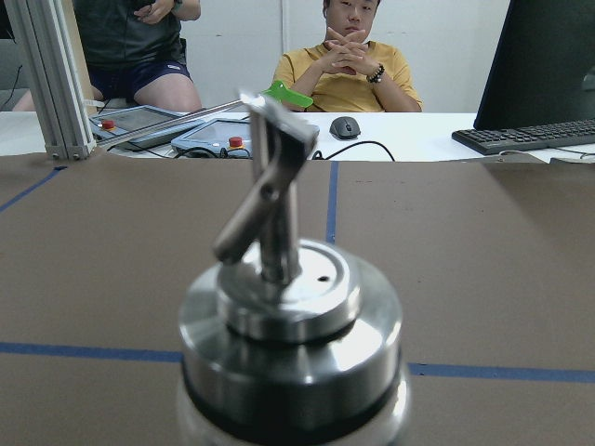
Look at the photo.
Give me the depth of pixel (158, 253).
~0.428 m.

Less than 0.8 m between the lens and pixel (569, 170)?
Yes.

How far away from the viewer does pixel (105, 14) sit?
~1.504 m.

